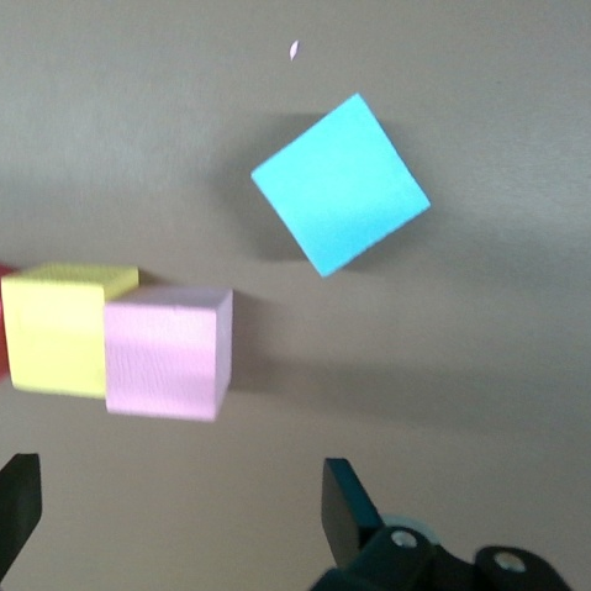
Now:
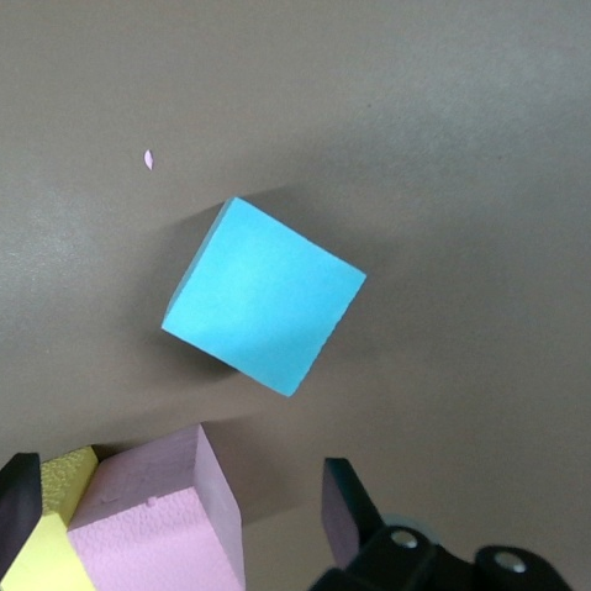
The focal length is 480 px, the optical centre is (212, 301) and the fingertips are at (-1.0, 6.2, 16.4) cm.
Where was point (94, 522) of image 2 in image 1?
[127, 307]
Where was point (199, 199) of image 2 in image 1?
[319, 102]
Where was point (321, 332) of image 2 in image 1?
[372, 233]
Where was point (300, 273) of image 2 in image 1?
[379, 177]
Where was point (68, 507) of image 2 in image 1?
[110, 293]
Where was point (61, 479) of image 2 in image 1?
[110, 273]
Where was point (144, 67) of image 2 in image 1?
out of view
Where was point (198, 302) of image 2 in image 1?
[288, 166]
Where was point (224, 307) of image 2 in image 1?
[306, 181]
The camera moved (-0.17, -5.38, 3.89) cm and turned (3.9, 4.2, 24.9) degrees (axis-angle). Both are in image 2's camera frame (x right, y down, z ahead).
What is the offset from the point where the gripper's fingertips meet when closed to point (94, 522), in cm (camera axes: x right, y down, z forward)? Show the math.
Same point in image 1: (127, 307)
Lens distortion: small
Corrected for the turn = (127, 307) rotated by (-3.9, -4.2, -24.9) degrees = (108, 383)
Shift in y = 383 - 522 = -139 px
Pixels from centre = 383 - 301 = 82 px
Depth = (focal length * move down - pixels from centre * move ahead) / shift = (480 * (-5.38) - 82 * 3.89) / (-139) = (-2582.4 - 318.98) / (-139) = -2901.38 / (-139) = 20.9 cm
Right of the camera = (x - centre x) * depth / focal length = (94 - 212) * 20.9 / 480 = -5.1 cm
Down from the camera = (y - centre y) * depth / focal length = (522 - 301) * 20.9 / 480 = 9.6 cm
From the fingertips = (right, down, depth) - fingertips = (-5.1, 9.6, 20.9) - (-1.0, 6.2, 16.4) = (-4.1, 3.4, 4.5) cm
Would the fingertips close on that exact spot? no
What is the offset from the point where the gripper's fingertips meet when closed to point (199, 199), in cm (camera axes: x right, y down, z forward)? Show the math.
Same point in image 1: (319, 102)
Lens distortion: small
Corrected for the turn = (319, 102) rotated by (-3.9, -4.2, -24.9) degrees = (198, 122)
Shift in y = 122 - 199 = -77 px
Pixels from centre = 122 - 301 = -179 px
Depth = (focal length * move down - pixels from centre * move ahead) / shift = (480 * (-5.38) - (-179) * 3.89) / (-77) = (-2582.4 - (-696.31)) / (-77) = -1886.09 / (-77) = 24.5 cm
Right of the camera = (x - centre x) * depth / focal length = (199 - 212) * 24.5 / 480 = -0.7 cm
Down from the camera = (y - centre y) * depth / focal length = (199 - 301) * 24.5 / 480 = -5.2 cm
From the fingertips = (right, down, depth) - fingertips = (-0.7, -5.2, 24.5) - (-1.0, 6.2, 16.4) = (0.3, -11.4, 8.1) cm
Would the fingertips close on that exact spot? no
